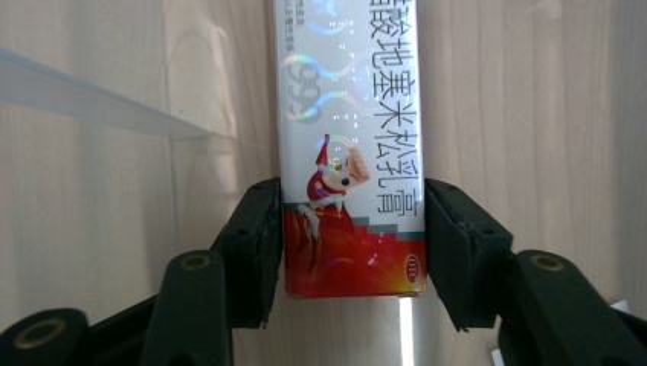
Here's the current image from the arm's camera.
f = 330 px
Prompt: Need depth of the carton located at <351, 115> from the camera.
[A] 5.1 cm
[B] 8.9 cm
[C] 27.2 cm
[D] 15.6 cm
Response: B

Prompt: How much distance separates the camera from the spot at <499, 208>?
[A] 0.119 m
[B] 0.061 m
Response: A

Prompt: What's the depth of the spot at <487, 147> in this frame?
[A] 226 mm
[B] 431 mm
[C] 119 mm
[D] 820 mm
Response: C

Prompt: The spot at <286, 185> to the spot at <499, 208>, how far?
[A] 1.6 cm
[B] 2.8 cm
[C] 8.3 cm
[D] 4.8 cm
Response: C

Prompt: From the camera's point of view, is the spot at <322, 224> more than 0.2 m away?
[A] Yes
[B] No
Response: B

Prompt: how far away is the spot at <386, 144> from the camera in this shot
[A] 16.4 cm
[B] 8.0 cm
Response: B

